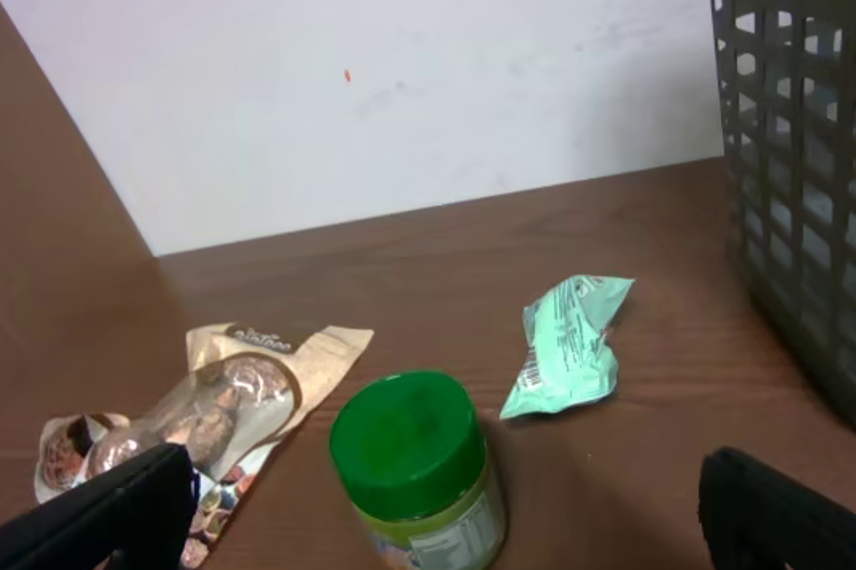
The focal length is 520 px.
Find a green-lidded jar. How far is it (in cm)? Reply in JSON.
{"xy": [411, 458], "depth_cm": 21.2}
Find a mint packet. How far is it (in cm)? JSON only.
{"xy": [567, 374], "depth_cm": 29.2}
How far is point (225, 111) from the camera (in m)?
0.605
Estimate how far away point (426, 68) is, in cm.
55.4
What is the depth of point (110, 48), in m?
0.579
